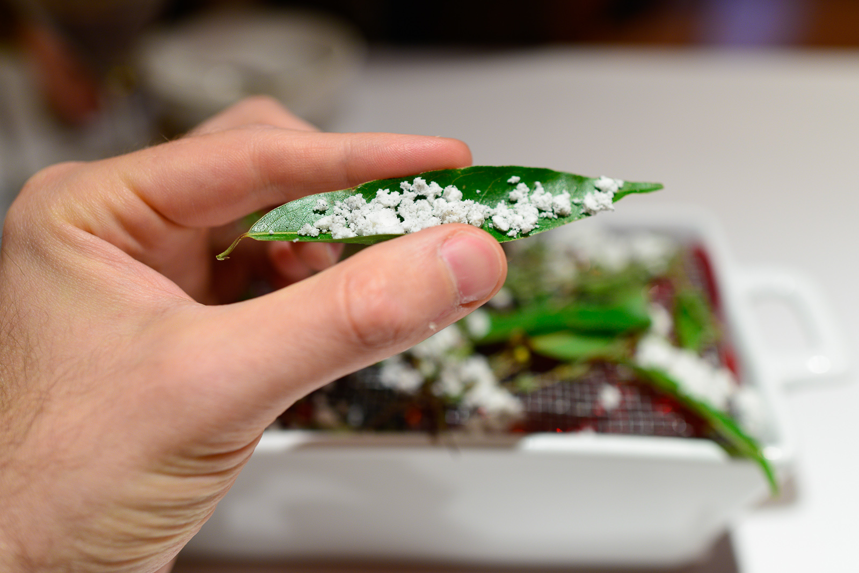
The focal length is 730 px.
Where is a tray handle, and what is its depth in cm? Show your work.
Pixel: (808, 322)
Edge pixels: (758, 269), (830, 380)
Span in pixels = √((830 - 758)² + (380 - 269)²) = 132 px
True span ≈ 4.5 cm
Distance from the camera = focal length × true span / span in pixels = 730 × 4.5 / 132 = 24.9 cm
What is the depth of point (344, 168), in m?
0.173
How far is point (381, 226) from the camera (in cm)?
14.7
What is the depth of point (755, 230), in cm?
35.5
